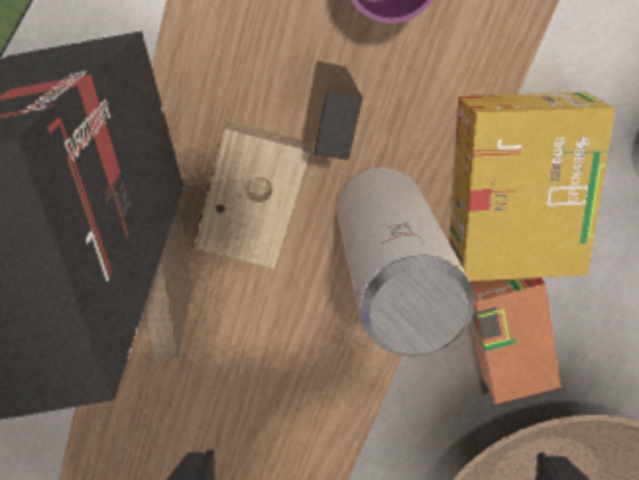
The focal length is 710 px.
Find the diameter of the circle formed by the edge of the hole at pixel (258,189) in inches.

0.6 inches

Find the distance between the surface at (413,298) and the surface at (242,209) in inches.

5.5 inches

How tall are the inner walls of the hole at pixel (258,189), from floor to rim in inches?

0.5 inches

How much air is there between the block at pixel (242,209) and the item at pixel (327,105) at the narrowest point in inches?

0.6 inches

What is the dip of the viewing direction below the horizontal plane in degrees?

66 deg

